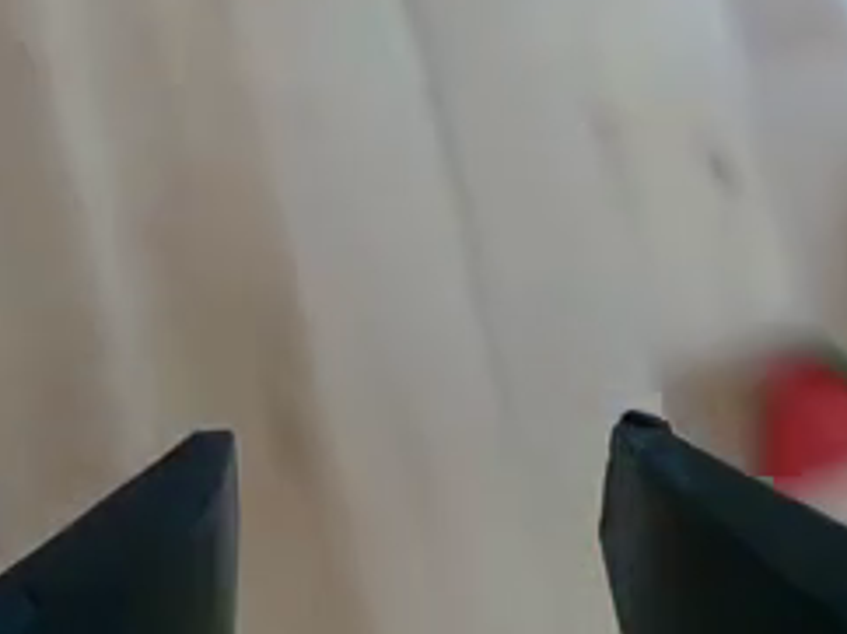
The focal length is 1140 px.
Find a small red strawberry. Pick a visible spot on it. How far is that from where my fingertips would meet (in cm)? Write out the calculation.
Where the fingertips would meet: at (413, 477), depth ~ 11.0 cm
Small red strawberry: at (824, 408), depth ~ 27.2 cm
Ahead = object depth - fingertip depth = 27.2 - 11.0 = 16.2 cm
Right of the fingertips ~ 11.4 cm
Down from the fingertips ~ 1.2 cm
Total distance = sqrt(ahead**2 + right**2 + down**2) = sqrt(16.2**2 + 11.4**2 + 1.2**2) = 19.8 cm
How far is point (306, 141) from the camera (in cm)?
26.9
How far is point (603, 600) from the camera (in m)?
0.273
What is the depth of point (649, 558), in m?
0.093
